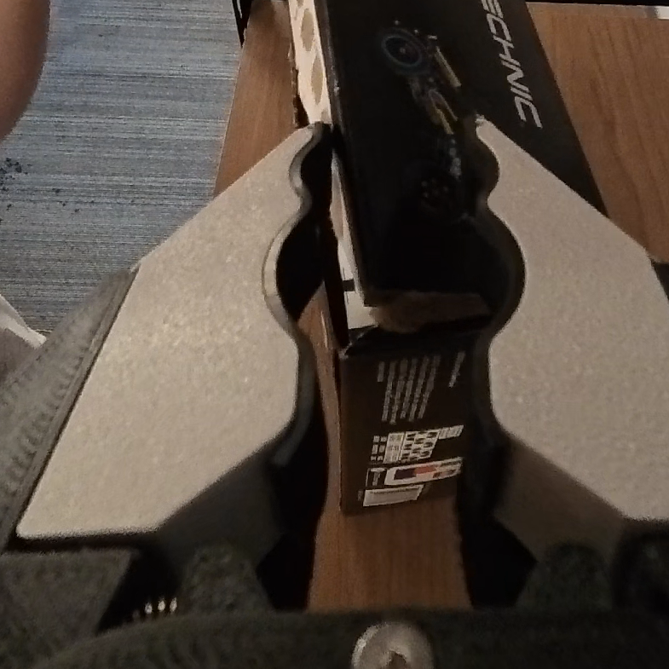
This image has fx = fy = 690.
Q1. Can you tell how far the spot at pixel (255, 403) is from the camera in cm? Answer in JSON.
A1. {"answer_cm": 8.0}

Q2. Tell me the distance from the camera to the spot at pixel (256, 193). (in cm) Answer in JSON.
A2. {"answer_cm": 10.9}

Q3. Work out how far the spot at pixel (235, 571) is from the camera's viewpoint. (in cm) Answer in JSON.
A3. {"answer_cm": 6.6}

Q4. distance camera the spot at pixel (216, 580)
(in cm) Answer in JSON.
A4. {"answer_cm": 6.6}

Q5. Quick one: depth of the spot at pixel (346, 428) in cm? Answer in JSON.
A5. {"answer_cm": 18.1}

